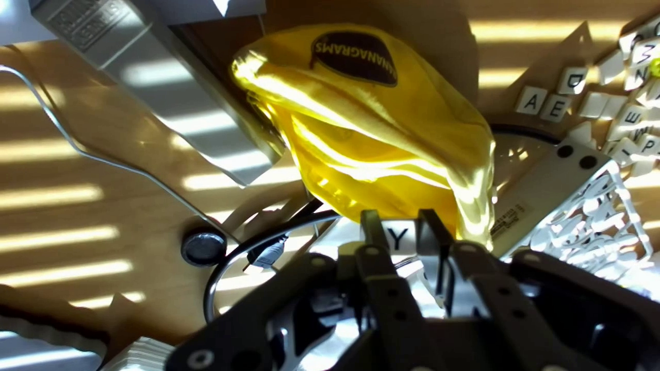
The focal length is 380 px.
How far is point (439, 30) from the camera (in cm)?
23.5
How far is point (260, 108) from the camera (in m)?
0.207
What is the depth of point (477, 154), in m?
0.222
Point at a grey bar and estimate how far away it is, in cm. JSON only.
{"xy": [191, 108], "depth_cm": 18.0}
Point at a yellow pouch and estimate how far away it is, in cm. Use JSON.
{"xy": [412, 103], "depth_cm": 20.7}
